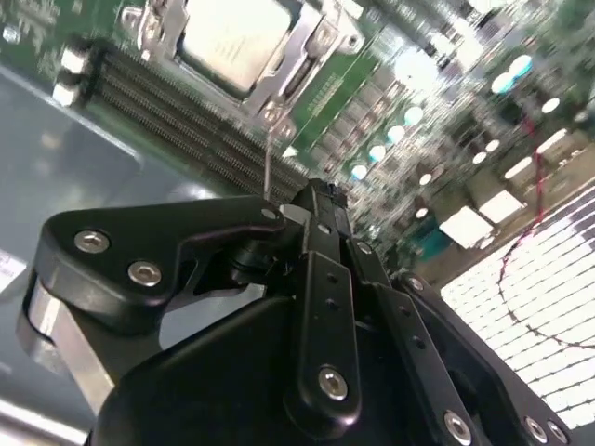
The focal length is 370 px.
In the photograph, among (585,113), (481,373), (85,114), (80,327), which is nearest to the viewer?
(80,327)

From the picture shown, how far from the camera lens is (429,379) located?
0.07 m

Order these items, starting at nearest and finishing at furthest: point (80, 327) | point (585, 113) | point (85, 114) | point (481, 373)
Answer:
point (80, 327), point (481, 373), point (585, 113), point (85, 114)

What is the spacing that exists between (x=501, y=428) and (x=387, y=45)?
0.16 meters

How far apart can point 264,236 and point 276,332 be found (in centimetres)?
3.4

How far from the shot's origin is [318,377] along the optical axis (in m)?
0.06

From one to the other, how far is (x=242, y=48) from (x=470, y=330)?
15.3 cm

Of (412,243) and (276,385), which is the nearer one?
(276,385)

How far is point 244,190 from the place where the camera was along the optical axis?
228 millimetres

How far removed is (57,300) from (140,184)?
15.5cm

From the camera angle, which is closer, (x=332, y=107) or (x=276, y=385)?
(x=276, y=385)

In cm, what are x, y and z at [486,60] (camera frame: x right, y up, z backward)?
(8.9, 7.4, -16.9)

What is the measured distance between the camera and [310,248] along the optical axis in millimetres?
103

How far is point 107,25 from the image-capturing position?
0.18 meters

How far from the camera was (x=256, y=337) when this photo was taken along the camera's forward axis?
0.239 ft

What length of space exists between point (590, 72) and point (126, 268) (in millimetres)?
208

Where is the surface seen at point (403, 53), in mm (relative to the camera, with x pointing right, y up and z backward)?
(50, 79, -172)

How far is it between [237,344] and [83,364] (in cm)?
2.8

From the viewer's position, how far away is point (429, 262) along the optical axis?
22.3cm

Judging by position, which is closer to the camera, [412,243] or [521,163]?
[521,163]

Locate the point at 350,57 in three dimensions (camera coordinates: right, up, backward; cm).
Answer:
(2.6, 7.9, -17.7)

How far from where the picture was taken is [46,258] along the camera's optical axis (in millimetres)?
66

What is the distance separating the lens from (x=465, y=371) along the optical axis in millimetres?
95
